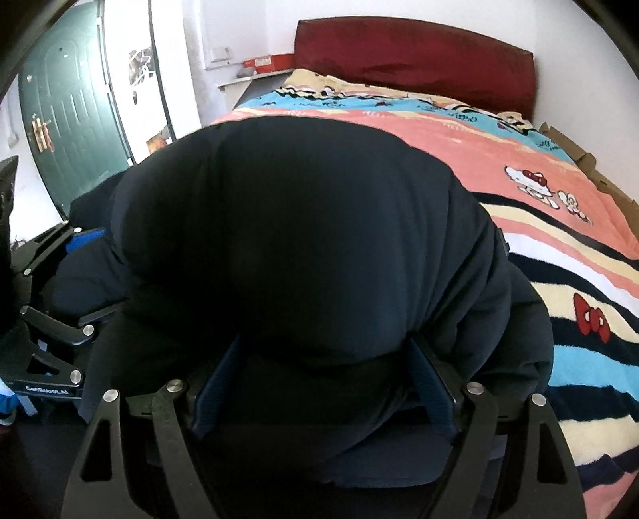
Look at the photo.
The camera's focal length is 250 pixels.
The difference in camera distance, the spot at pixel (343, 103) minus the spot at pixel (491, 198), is 493 mm.
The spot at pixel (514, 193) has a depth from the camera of 358 mm.
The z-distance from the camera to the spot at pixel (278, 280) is 87 mm.
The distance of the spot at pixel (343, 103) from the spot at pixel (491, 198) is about 772 mm.
